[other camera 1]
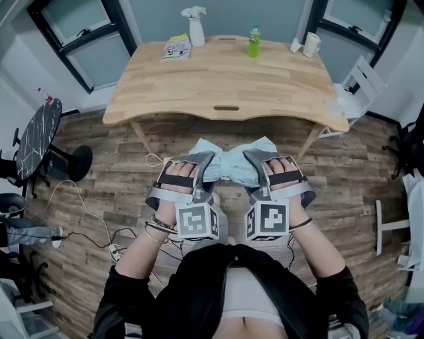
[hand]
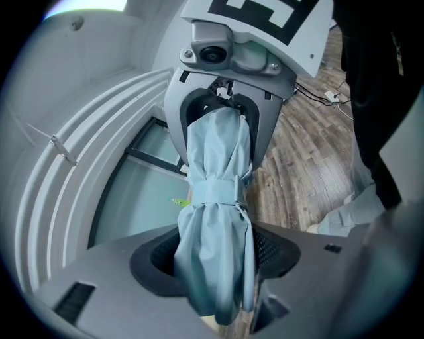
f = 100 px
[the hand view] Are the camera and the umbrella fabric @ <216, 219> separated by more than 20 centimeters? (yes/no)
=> no
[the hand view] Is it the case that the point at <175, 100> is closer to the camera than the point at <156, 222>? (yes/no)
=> yes
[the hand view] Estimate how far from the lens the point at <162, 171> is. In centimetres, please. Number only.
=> 149
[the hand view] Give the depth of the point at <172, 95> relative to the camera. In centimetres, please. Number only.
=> 8
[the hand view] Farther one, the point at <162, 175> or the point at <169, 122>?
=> point at <162, 175>
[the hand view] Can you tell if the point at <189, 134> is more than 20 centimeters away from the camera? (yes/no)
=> no
